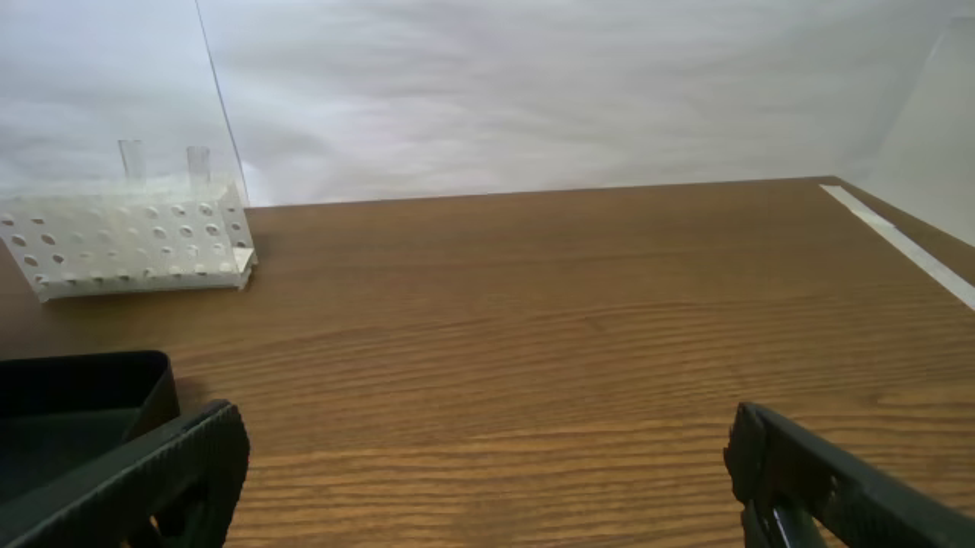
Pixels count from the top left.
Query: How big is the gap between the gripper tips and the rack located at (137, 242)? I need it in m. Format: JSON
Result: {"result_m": 0.446}
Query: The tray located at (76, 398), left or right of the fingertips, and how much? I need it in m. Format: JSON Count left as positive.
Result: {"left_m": 0.276}
